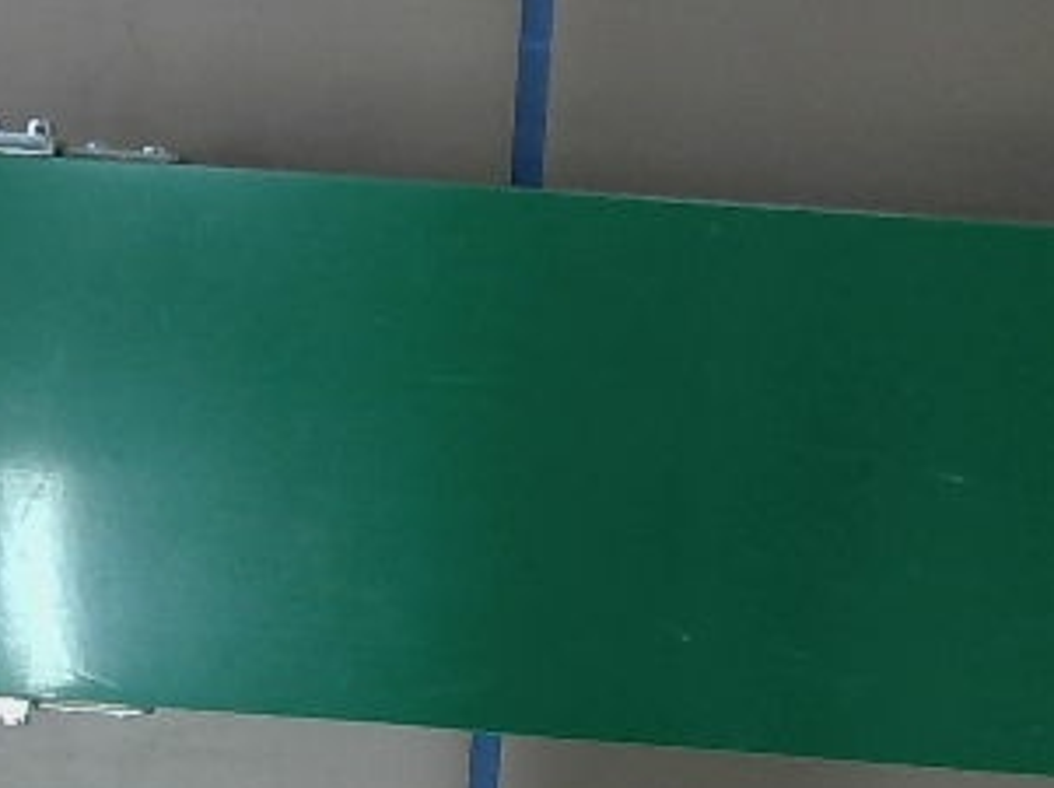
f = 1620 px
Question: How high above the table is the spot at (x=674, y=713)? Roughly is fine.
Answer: 7 centimeters

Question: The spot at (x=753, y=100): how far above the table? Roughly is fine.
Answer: 0 centimeters

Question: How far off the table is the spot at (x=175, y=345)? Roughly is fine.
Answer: 7 centimeters

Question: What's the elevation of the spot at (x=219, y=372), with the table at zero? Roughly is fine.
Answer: 7 centimeters

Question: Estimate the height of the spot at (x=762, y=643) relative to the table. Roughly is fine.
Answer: 7 centimeters

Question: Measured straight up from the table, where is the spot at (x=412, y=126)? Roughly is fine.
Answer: 0 centimeters

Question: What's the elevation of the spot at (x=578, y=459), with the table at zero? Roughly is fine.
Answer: 7 centimeters

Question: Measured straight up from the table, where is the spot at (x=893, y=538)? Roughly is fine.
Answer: 7 centimeters

